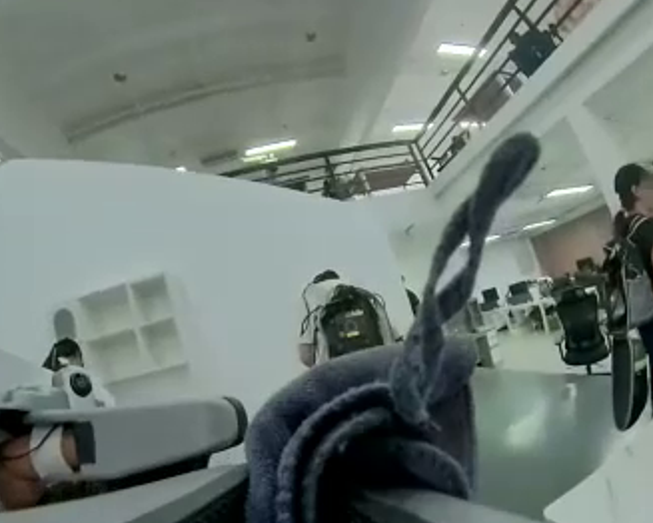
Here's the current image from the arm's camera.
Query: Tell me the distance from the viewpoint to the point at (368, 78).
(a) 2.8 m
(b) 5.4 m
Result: (b)
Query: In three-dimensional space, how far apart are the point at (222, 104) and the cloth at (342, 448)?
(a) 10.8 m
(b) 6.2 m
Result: (b)
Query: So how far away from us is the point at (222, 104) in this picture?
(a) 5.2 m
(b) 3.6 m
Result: (a)
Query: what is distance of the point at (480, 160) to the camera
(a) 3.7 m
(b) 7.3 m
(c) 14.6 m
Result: (a)
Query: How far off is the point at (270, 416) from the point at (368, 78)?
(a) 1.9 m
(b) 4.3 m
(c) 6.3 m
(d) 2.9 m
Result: (c)
